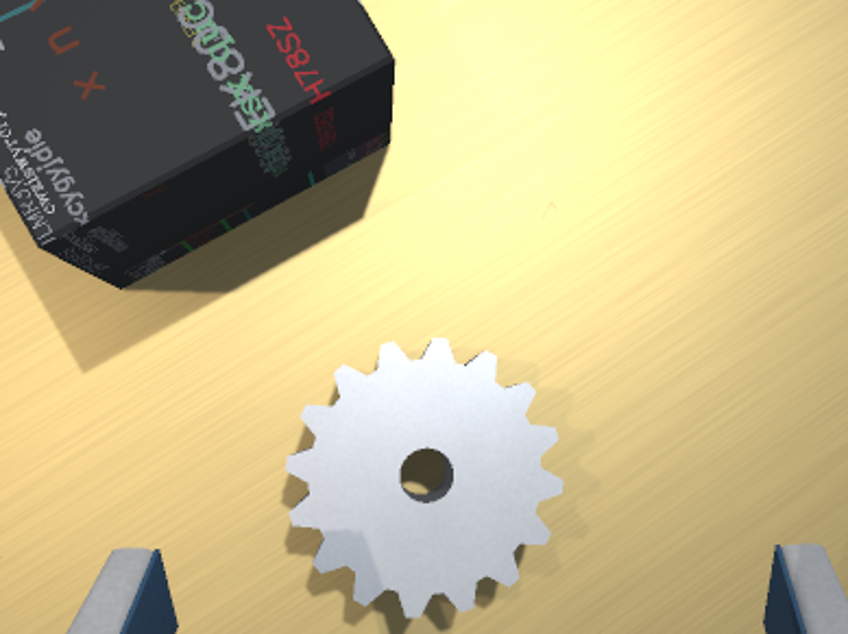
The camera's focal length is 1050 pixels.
Relative to the gripper, how far over to the left or right is the spot at pixel (556, 16) (inches)? Return JSON. Use signs: + is left.
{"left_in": -0.6}
By how much should the gripper move forward to bring its tips level with the gear at (445, 523) (inches)? Return JSON.
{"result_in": 1.7}
How far in front of the end effector tip, along its axis, is the spot at pixel (556, 16) (inches)? Return JSON.
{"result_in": 5.0}
Up or down in the image to point at the spot at pixel (556, 16)? Return JSON.
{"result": "up"}
